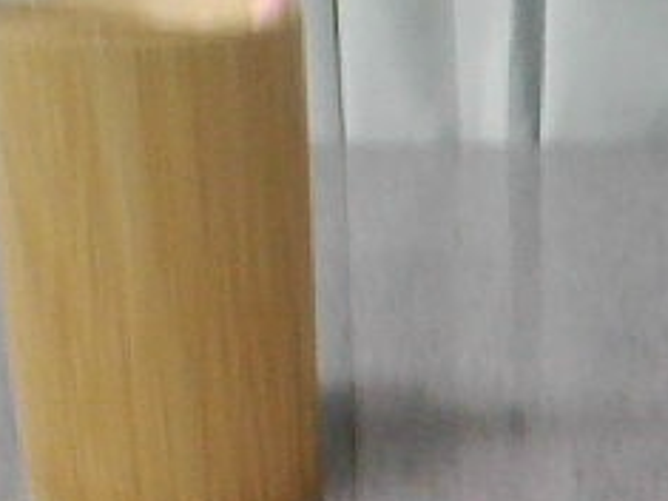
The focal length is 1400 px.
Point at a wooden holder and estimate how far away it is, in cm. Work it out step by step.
Pixel: (140, 112)
Opposite edges: (3, 282), (312, 254)
Size in pixels = sqrt((312 - 3)**2 + (282 - 254)**2) = 310 px
True size ~ 7.6 cm
Depth = focal length * true size / size in pixels = 1400 * 7.6 / 310 = 34.3 cm
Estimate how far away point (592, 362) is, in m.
0.479
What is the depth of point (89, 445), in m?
0.350
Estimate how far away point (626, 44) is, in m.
0.749
